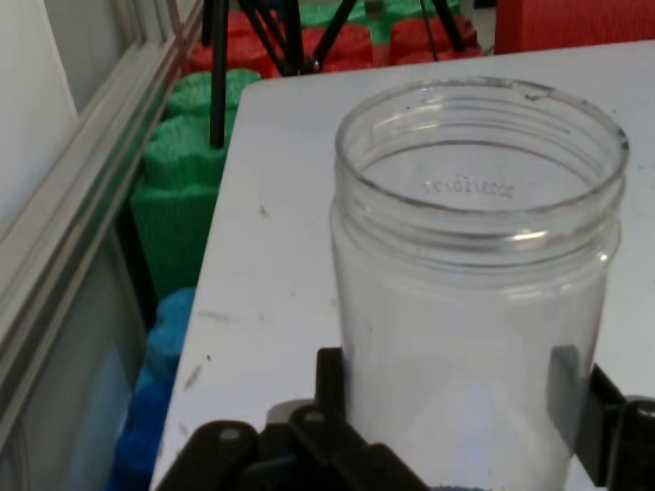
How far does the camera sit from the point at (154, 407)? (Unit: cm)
About 66.4 centimetres

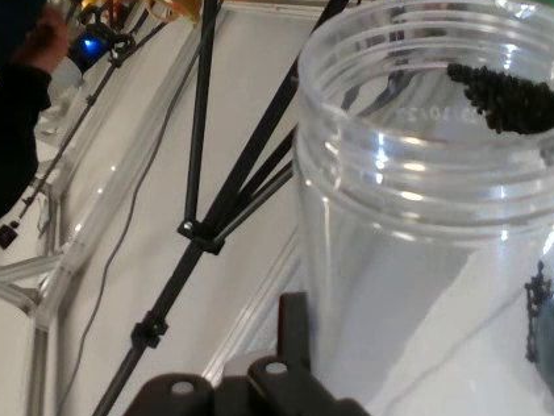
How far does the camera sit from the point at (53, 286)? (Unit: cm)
About 278.2 centimetres

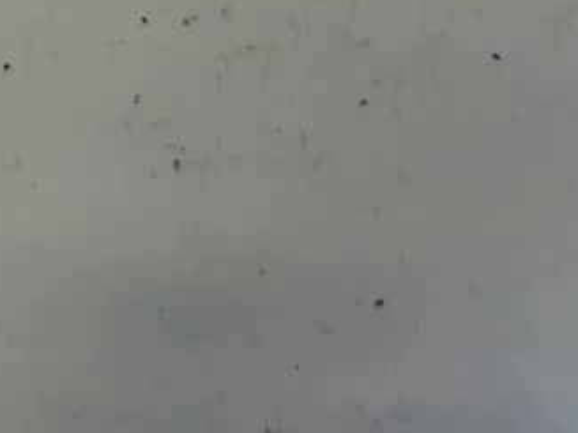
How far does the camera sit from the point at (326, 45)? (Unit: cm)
About 42.1 centimetres

